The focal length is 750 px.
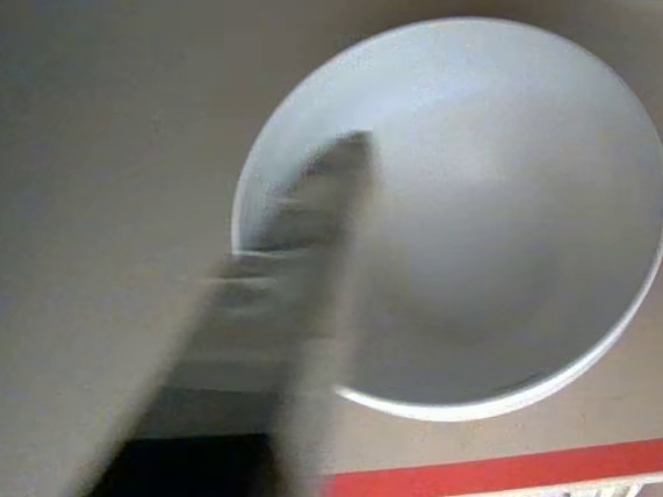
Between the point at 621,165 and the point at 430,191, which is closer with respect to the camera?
the point at 621,165

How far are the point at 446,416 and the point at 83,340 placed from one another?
0.154m

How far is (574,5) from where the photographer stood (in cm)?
27.8

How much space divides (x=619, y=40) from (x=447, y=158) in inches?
3.64

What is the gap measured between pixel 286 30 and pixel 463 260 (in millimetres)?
135

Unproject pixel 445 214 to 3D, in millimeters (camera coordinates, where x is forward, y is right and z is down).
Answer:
(241, 38, -11)

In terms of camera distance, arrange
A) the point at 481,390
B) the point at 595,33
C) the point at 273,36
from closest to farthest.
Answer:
the point at 481,390
the point at 595,33
the point at 273,36

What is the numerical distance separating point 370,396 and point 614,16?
0.588ft

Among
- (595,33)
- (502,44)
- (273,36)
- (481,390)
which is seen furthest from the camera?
(273,36)

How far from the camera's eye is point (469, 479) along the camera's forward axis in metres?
0.226

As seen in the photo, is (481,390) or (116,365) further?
(116,365)

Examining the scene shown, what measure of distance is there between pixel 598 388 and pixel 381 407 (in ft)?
0.257

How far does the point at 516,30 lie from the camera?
8.30 inches

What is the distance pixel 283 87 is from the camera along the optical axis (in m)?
0.304

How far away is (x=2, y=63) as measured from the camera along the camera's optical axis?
0.351 meters

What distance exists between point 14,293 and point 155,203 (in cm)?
5.8

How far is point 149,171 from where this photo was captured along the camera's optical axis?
1.006 ft

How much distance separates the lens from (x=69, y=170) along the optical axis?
318 mm

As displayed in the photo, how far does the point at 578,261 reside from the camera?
8.61 inches

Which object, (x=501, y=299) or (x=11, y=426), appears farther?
(x=11, y=426)

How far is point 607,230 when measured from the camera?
203mm

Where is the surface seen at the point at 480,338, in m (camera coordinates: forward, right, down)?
(0.234, 0.047, 0.028)

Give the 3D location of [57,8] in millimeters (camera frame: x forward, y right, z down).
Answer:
(354, -118, -107)
